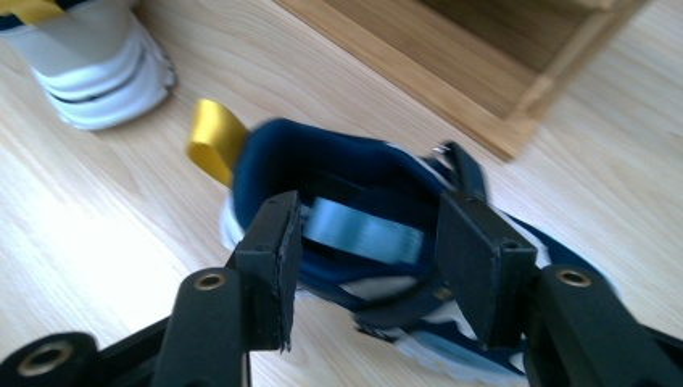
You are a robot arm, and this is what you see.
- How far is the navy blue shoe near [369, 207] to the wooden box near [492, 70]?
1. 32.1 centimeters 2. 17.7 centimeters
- 2
